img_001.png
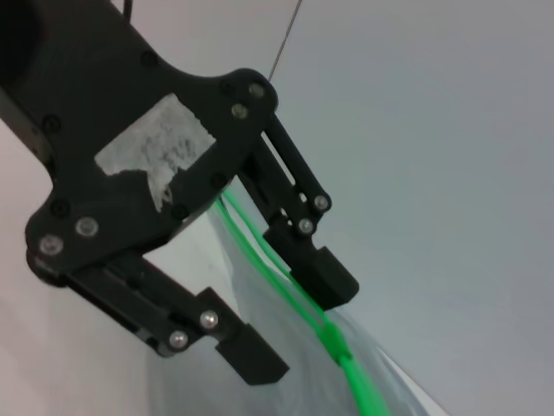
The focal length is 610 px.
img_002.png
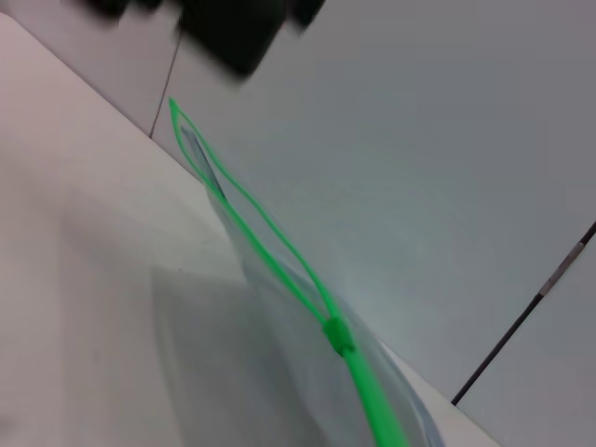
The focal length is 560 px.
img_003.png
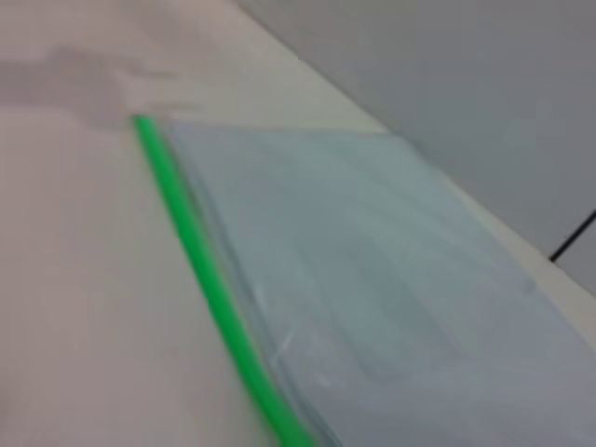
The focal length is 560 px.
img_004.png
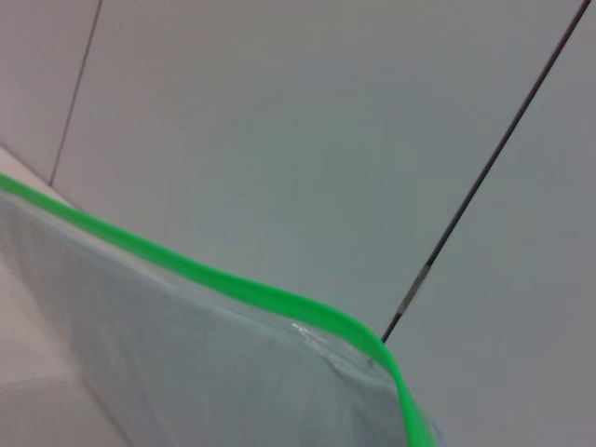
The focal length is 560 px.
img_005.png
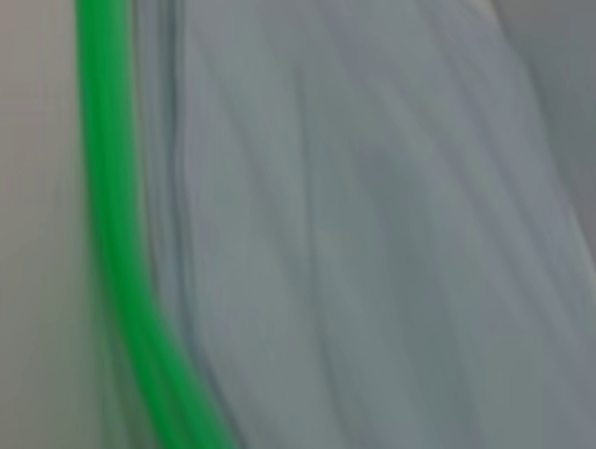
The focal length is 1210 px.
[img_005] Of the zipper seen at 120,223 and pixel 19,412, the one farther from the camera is the zipper seen at 120,223.
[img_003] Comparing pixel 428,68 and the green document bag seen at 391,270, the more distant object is pixel 428,68.
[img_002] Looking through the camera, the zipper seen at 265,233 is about 56 cm away.
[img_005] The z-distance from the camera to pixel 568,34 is 47 cm.
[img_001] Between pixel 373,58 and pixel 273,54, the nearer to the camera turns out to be pixel 373,58.
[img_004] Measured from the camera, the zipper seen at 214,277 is 54 cm away.
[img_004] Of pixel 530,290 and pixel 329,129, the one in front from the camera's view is pixel 530,290.
